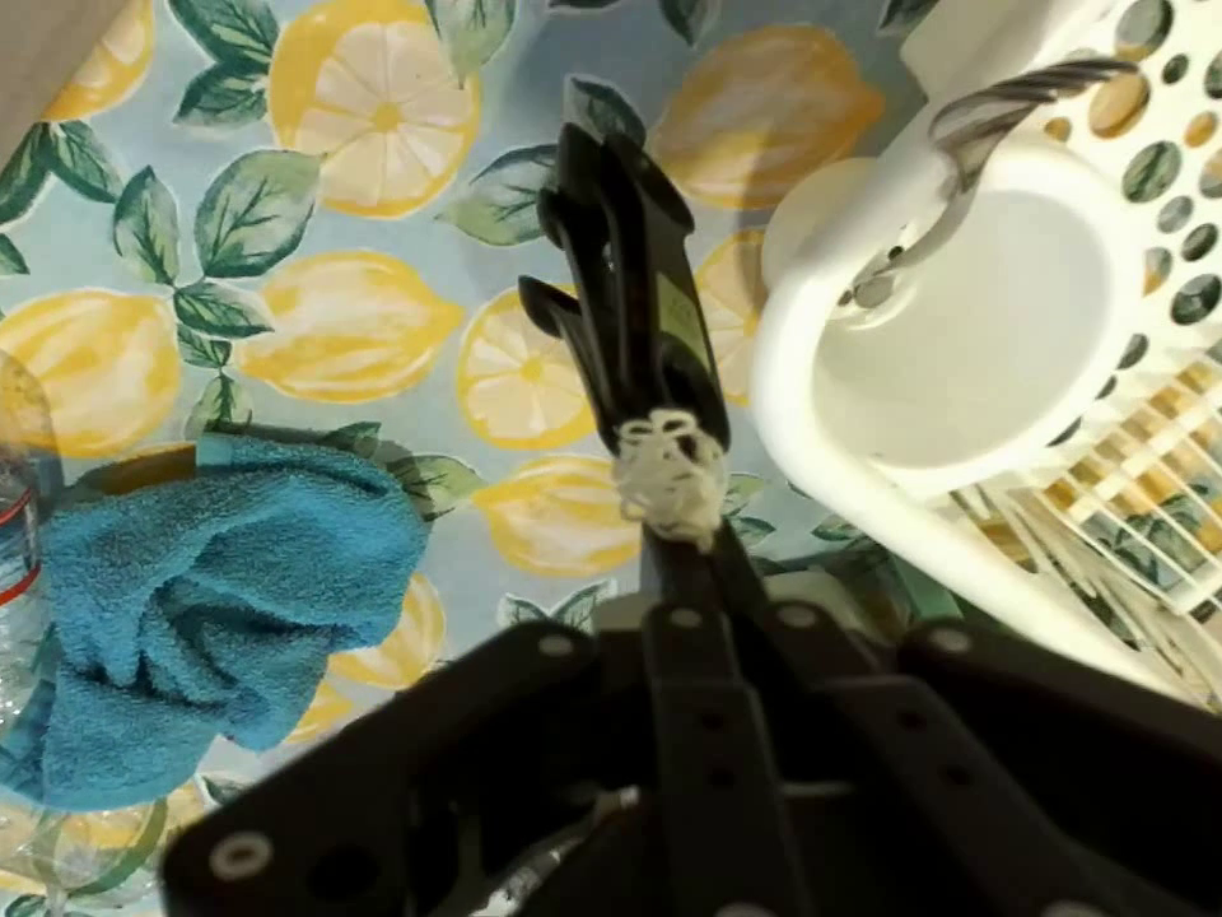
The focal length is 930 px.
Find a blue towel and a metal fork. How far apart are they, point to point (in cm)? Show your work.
Blue towel: at (228, 575), depth ~ 37.8 cm
Metal fork: at (969, 129), depth ~ 22.9 cm
Offset in the image plane ~ 26.2 cm
Depth offset = 37.8 - 22.9 = 14.9 cm
Distance = sqrt(offset in the image plane**2 + depth offset**2) = sqrt(26.2**2 + 14.9**2) = 30.1 cm
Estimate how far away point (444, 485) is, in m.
0.42
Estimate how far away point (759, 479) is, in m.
0.44
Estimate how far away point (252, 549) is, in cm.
38.4
